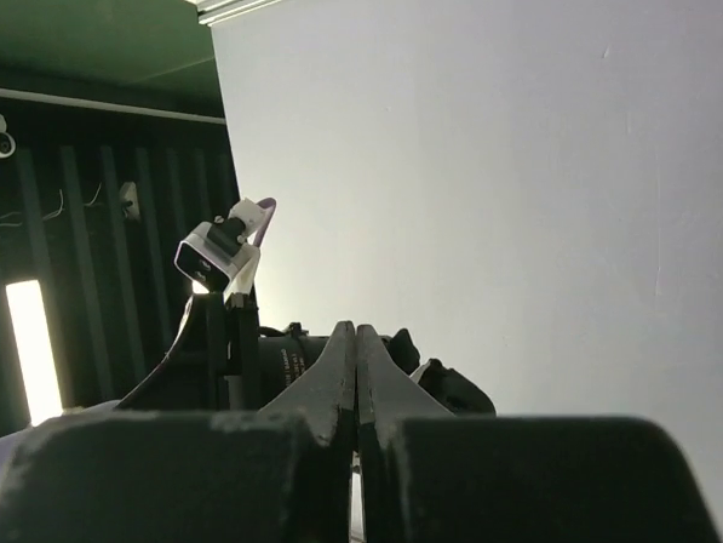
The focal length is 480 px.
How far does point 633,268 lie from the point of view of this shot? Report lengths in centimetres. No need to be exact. 61 centimetres
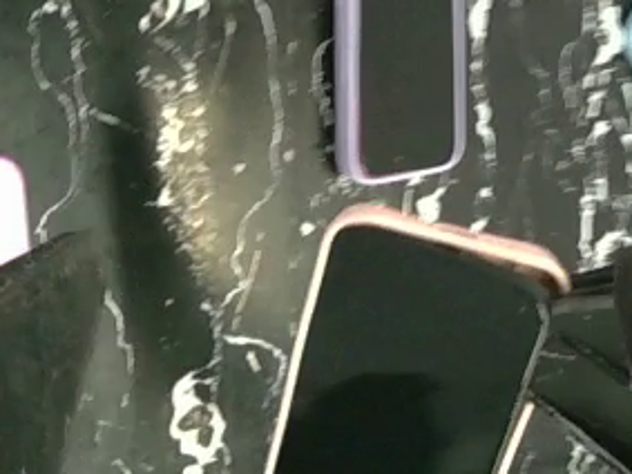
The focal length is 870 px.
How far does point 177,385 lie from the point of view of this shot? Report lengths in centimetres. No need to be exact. 38 centimetres
